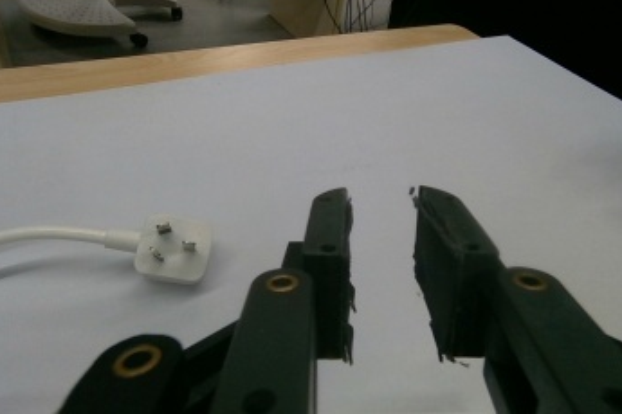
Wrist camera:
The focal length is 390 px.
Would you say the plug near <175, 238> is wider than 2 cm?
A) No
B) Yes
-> B) Yes
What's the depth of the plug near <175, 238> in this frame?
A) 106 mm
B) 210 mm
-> B) 210 mm
